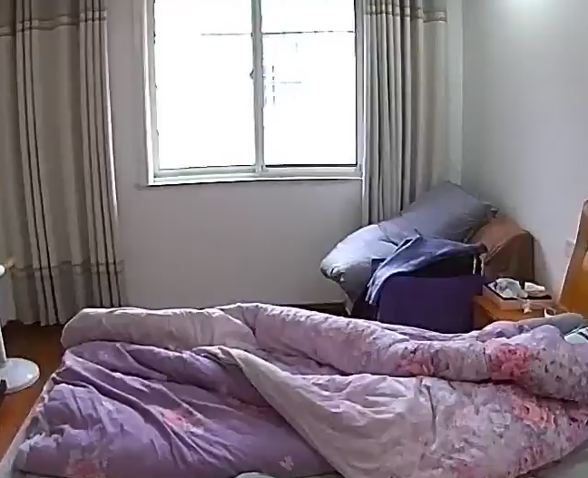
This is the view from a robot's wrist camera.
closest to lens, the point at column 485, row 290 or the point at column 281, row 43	the point at column 485, row 290
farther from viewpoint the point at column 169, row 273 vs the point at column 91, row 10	the point at column 169, row 273
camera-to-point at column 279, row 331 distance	1.68 meters
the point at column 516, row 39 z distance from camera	2.64 meters
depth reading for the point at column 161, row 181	3.26 meters
